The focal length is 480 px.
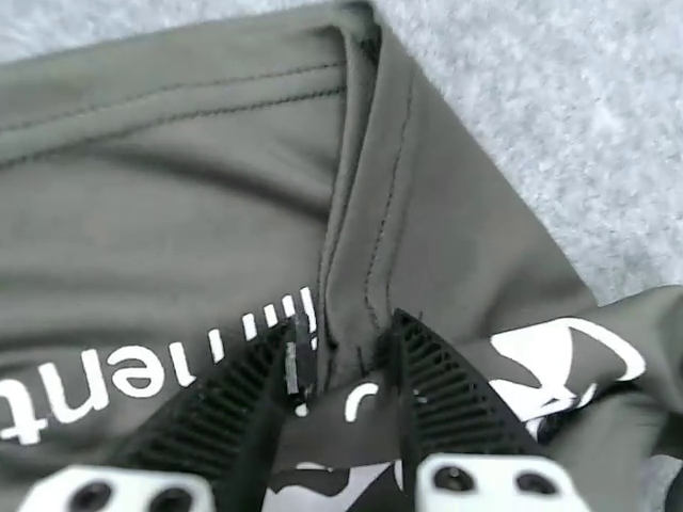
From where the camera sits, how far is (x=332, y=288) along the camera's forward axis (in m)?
0.12

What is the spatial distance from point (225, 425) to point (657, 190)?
19.0cm

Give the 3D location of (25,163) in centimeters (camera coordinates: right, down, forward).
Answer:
(-6.5, -1.9, 10.4)

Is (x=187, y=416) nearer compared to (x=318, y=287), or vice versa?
(x=187, y=416)

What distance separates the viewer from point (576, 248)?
6.88 inches

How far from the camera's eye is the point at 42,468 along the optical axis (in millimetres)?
103

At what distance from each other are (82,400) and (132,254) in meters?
0.03

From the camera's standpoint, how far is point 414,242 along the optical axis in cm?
13.4

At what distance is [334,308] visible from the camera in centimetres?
12.3

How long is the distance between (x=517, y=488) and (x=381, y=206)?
7.4 centimetres

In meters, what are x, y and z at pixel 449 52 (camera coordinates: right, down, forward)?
(0.038, -0.061, 0.151)

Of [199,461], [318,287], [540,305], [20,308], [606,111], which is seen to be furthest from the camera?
[606,111]

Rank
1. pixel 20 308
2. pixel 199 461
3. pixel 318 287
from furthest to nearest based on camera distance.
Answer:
pixel 318 287
pixel 20 308
pixel 199 461

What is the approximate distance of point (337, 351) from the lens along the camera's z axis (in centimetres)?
12.3

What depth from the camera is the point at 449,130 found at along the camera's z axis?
140 millimetres

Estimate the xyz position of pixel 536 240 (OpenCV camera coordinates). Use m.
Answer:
(0.063, -0.003, 0.148)

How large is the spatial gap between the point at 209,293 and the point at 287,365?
0.03 metres

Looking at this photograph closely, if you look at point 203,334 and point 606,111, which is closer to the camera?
point 203,334

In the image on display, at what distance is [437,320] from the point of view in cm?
13.5

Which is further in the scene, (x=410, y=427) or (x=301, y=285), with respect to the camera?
(x=301, y=285)

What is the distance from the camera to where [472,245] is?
0.14 m

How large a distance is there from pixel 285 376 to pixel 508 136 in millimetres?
108

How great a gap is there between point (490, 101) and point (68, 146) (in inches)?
4.85
